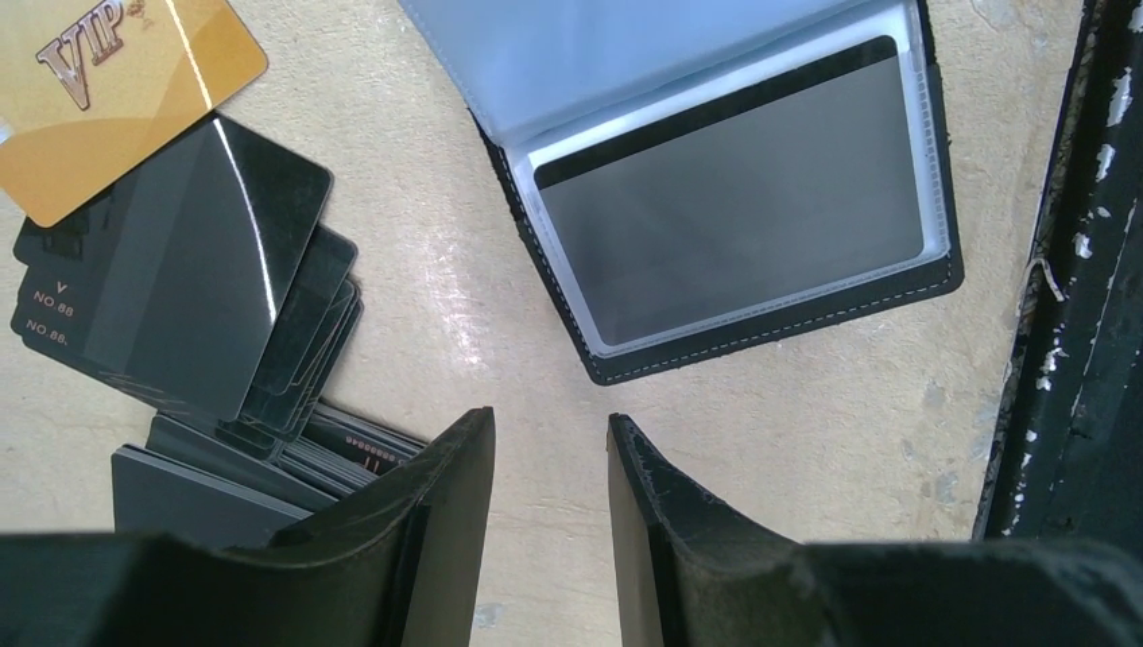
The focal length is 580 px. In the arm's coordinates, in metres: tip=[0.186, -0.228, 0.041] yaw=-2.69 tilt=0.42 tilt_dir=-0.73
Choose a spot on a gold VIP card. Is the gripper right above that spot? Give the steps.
Gold VIP card: pixel (120, 68)
Where the gripper would land: (572, 360)
Gap right in the picture ~ -0.118 m
Gap up in the picture ~ 0.080 m
Picture right, in the arm's axes = (cos(yaw), sin(yaw)) = (cos(-2.69), sin(-2.69)) = (-0.900, -0.436)
Picture up, in the arm's axes = (-sin(yaw), cos(yaw)) = (0.436, -0.900)
Move = gap right * picture right + gap up * picture up = -0.118 * (-0.900, -0.436) + 0.080 * (0.436, -0.900) = (0.141, -0.021) m
Goal = tip + move = (0.186, -0.228) + (0.141, -0.021) = (0.327, -0.249) m
Distance to move = sqrt(0.141**2 + (-0.021)**2) = 0.143 m
Lined up (within 0.02 m)? 0.143 >= 0.02, so no
